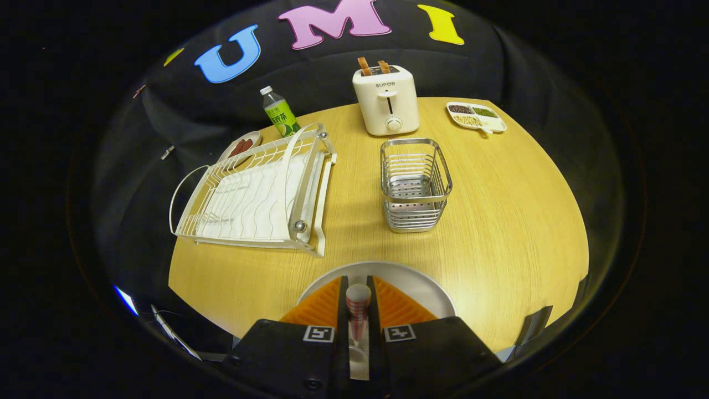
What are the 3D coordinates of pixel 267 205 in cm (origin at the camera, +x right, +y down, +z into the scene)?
(-19.1, -0.4, 34.1)

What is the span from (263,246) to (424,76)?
0.799m

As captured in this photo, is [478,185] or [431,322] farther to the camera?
[478,185]

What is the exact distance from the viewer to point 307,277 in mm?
246

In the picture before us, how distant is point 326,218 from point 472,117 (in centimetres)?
46.0

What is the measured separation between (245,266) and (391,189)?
0.313m

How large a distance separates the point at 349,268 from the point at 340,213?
11.6 centimetres

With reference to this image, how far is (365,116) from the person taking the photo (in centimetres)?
34.4

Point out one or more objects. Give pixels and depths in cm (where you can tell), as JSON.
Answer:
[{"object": "white plate", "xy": [426, 288]}, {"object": "wire metal basket", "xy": [415, 185]}, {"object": "spoon", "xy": [358, 310]}, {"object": "white dish rack", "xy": [255, 194], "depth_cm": 37.0}, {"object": "wooden table", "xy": [498, 233], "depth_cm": 21.4}, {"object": "divided snack tray", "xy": [476, 116], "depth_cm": 34.9}]

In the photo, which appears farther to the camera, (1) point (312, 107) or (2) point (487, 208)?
(1) point (312, 107)

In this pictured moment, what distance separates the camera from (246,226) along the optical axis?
1.066 feet

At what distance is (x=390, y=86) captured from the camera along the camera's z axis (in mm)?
259

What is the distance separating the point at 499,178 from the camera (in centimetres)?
26.2

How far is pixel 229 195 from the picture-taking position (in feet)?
1.322

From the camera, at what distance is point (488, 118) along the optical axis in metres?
0.338

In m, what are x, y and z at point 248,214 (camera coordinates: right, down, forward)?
(-0.241, 0.019, 0.341)

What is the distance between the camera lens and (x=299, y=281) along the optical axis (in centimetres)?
24.5

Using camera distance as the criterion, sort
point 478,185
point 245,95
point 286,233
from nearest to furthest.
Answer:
point 286,233, point 478,185, point 245,95
